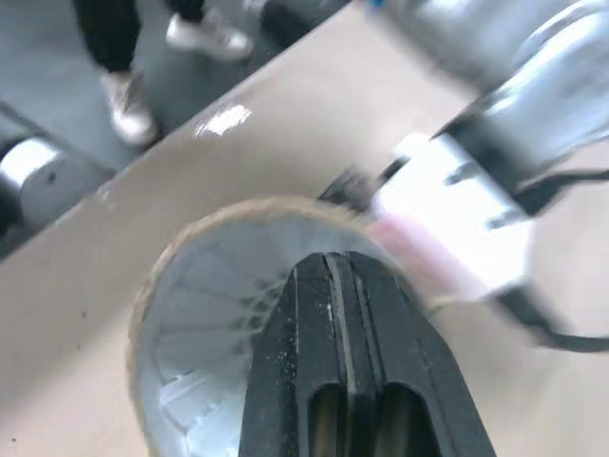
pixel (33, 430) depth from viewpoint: 19.1 centimetres
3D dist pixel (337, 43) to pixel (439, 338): 35.1 centimetres
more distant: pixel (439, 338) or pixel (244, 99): Pixel (244, 99)
